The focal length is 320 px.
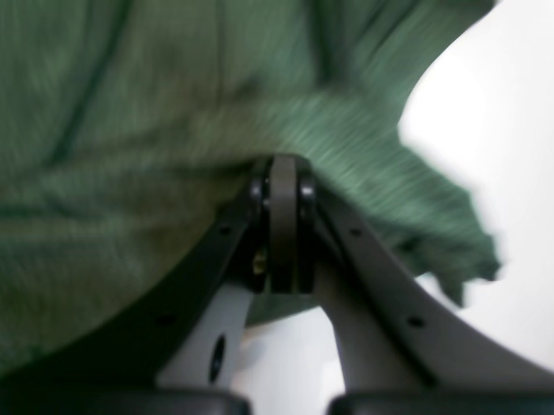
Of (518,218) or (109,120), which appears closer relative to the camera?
(109,120)

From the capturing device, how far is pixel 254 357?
0.502ft

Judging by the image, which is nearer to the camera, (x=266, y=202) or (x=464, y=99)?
(x=266, y=202)

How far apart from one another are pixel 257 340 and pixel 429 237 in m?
0.092

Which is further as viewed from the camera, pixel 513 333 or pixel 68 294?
pixel 513 333

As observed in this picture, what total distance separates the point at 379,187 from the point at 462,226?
43 mm

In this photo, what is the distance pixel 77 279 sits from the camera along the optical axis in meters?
0.128

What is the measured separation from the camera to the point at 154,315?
0.058 meters

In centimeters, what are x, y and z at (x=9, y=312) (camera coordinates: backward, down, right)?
(-12.6, 4.1, -10.4)

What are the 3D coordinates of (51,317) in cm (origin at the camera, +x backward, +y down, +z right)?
(-12.9, 4.4, -9.0)

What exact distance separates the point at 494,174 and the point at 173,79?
0.157 meters

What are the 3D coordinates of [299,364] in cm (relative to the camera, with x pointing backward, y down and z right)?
(-15.9, 7.9, 1.1)

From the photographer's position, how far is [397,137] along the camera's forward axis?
0.431ft

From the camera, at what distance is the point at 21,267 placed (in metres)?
0.122

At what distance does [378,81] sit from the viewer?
128 mm

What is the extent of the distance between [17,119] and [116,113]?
0.103 ft

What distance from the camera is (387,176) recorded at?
0.129 metres

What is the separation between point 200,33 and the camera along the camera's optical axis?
0.117m

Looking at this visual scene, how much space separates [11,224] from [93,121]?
0.159 feet

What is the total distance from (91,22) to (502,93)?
17.6 cm

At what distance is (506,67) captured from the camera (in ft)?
0.476
